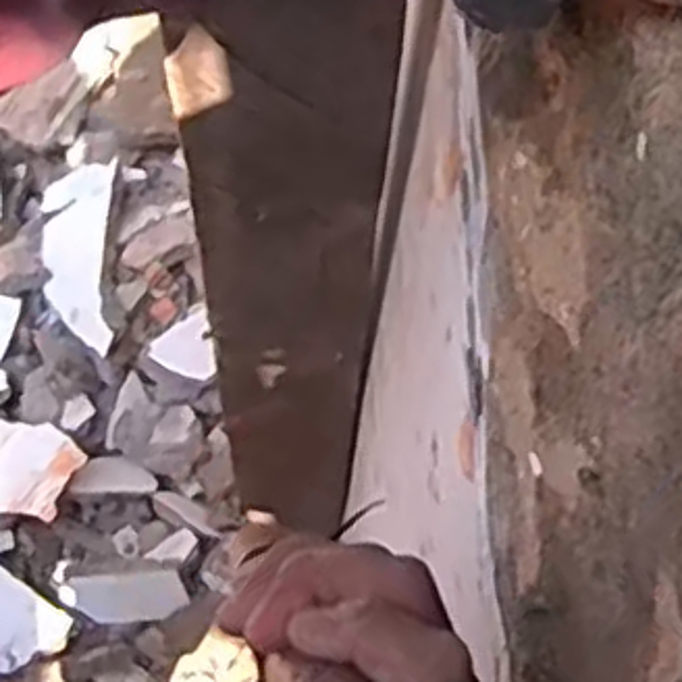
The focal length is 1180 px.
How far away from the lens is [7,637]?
1.326 meters

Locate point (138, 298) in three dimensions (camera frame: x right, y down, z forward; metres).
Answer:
(-0.249, -0.052, 1.440)

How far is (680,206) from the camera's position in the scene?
0.301 meters

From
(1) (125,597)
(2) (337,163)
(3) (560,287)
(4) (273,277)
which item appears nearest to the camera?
(3) (560,287)

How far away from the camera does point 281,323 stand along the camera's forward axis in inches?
33.09

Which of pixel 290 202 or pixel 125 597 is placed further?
pixel 125 597

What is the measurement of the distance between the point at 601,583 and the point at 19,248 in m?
1.222

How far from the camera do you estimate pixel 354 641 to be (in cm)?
30.0

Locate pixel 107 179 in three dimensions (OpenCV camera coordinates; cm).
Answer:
(-29.6, -20.3, 148.3)

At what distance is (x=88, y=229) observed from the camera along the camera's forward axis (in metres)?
1.459

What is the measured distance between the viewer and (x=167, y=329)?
4.727ft

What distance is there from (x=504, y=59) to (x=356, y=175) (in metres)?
0.226

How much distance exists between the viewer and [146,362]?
1400 mm

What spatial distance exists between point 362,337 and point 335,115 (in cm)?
28.3

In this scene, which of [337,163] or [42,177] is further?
[42,177]

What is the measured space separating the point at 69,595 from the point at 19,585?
0.060 m

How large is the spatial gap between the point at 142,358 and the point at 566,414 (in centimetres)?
104.1

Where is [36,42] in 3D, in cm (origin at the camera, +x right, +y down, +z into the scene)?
(-9.0, -8.8, 34.7)

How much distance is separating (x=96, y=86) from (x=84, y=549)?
611 millimetres

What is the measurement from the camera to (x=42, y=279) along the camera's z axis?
1449 millimetres

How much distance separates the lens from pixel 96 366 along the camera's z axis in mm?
1406

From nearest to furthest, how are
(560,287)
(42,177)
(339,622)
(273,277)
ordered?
(339,622) → (560,287) → (273,277) → (42,177)
